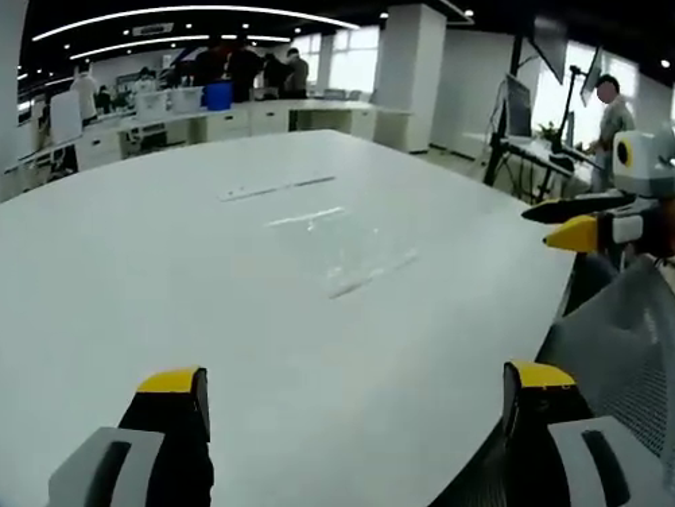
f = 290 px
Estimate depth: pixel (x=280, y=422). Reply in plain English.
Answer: I'd estimate 20.8 centimeters.
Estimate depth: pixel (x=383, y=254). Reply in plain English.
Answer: I'd estimate 43.5 centimeters.
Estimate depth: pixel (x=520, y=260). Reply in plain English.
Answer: I'd estimate 44.7 centimeters.
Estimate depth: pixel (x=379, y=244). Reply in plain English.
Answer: I'd estimate 45.8 centimeters.
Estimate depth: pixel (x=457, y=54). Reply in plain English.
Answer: I'd estimate 393.3 centimeters.
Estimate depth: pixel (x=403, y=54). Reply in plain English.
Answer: I'd estimate 370.3 centimeters.
